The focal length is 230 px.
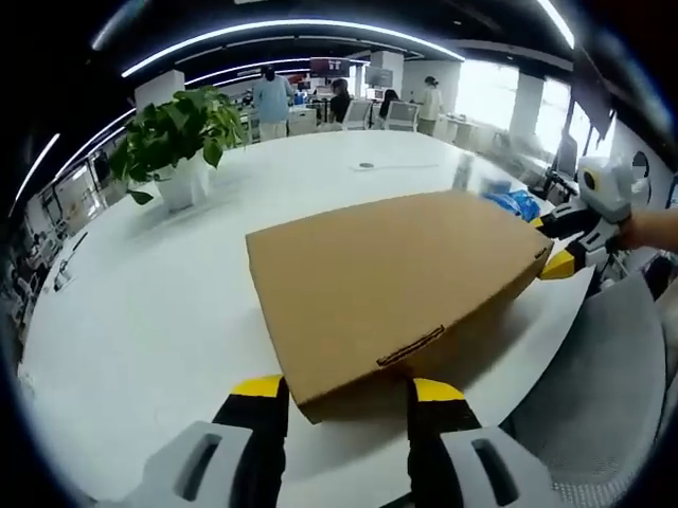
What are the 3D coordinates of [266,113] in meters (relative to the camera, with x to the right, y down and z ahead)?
(-0.964, -1.872, 1.966)

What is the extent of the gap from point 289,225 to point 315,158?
540 mm

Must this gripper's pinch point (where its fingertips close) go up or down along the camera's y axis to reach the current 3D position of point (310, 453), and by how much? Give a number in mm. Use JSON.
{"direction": "down", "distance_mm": 97}

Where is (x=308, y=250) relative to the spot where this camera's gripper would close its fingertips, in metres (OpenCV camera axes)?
(-0.026, -0.067, 0.029)

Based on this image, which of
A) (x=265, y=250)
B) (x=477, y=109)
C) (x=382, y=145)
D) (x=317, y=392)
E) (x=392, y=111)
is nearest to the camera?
(x=317, y=392)

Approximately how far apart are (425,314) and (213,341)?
0.719ft

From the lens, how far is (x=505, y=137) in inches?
114.21

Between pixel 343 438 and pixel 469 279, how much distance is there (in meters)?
0.16

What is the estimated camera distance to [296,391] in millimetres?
81

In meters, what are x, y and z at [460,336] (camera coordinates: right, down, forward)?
(0.068, 0.037, 0.121)

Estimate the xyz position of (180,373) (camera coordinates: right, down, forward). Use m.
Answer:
(-0.183, 0.107, 0.174)

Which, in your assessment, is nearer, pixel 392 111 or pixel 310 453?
pixel 310 453

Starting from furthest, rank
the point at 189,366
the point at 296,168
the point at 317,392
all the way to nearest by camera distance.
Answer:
the point at 296,168
the point at 189,366
the point at 317,392

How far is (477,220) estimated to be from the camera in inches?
7.41

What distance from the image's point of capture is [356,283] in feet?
0.42

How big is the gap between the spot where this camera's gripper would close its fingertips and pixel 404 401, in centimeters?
9.5

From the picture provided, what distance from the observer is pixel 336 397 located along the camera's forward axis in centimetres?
8.7

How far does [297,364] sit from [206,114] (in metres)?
0.54

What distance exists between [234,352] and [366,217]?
0.613 feet

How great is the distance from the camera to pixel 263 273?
0.14 metres

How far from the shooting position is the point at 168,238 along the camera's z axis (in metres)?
0.34

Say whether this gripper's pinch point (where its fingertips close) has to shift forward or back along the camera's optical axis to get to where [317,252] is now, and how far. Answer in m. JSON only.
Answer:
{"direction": "forward", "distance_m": 0.026}

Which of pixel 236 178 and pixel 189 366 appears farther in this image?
pixel 236 178

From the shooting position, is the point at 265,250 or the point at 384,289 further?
the point at 265,250

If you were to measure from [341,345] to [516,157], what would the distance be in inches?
107.54

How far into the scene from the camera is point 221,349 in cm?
20.1

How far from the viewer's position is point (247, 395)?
8.1 cm
